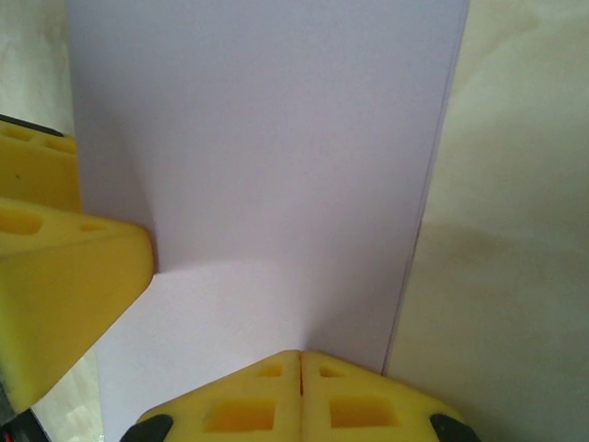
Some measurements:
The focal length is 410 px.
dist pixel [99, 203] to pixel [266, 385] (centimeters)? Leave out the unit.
7.9
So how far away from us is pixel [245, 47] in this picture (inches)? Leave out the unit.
3.3
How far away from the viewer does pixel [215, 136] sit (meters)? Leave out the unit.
0.093
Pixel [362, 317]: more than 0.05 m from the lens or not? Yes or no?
Yes
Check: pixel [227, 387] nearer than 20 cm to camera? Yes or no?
Yes
